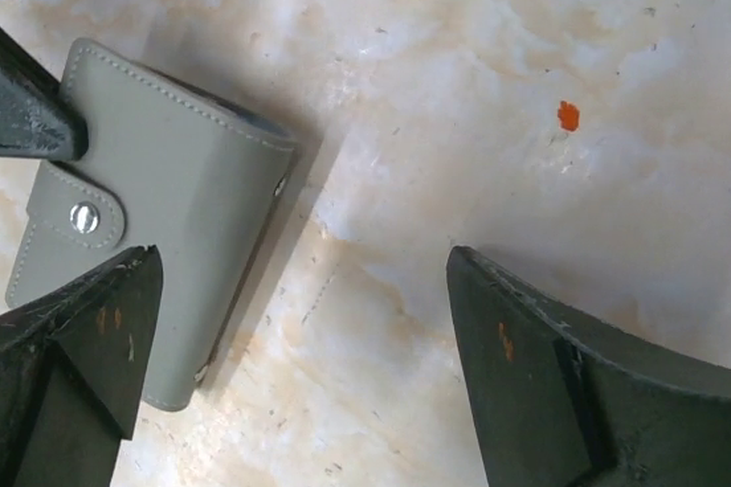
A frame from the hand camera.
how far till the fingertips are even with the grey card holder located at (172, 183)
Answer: 3.0 cm
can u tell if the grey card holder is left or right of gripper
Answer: left
